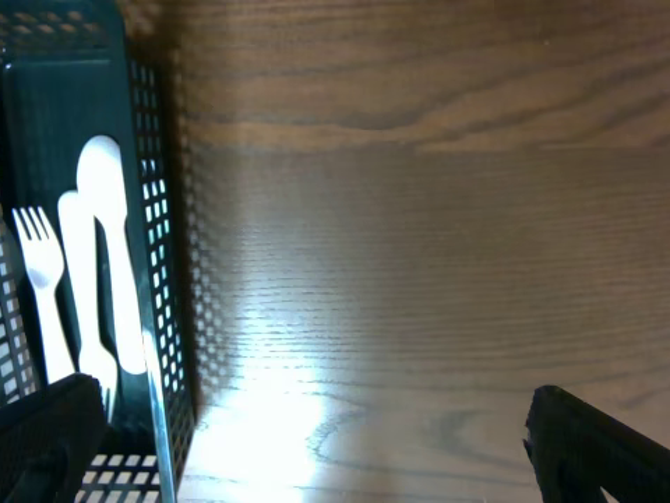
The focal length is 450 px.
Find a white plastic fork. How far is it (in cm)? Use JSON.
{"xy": [41, 249], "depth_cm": 29.3}
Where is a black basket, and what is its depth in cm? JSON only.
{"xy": [6, 78], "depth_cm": 27.3}
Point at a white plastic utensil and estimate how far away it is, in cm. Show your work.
Location: (99, 168)
Edges: (95, 137), (122, 369)
Apparent span = √((122 − 95)² + (369 − 137)²) = 234 px
Real span ≈ 15.4 cm
Distance = focal length × real span / apparent span = 450 × 15.4 / 234 = 29.6 cm
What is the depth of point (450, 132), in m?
0.28
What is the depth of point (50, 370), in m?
0.31
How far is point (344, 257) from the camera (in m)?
0.30
